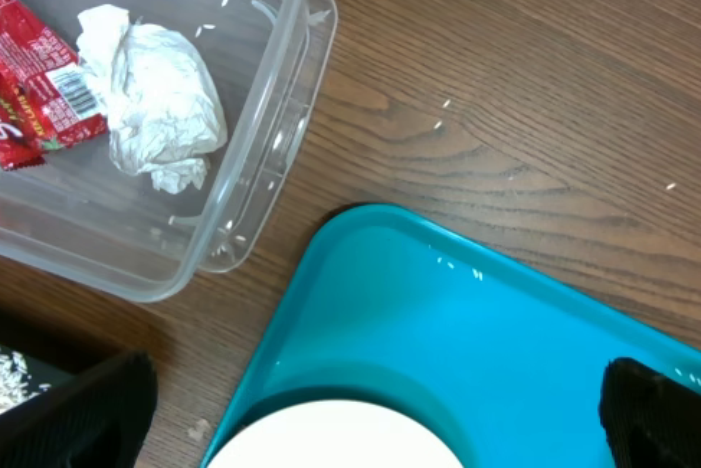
The gripper needs to line up with the red wrapper @ 15,62; what side-to-side move does that take? Answer: 20.2 cm to the left
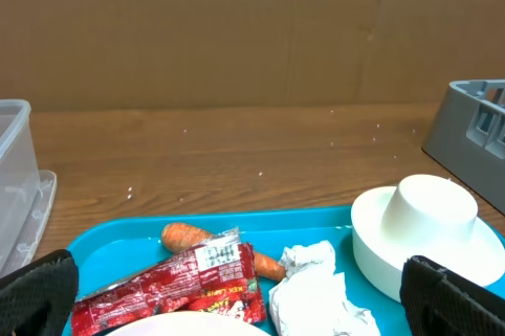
The gripper needs to line up with the orange carrot stick @ 182,236; what side-to-side move does that take? Answer: 5.1 cm to the left
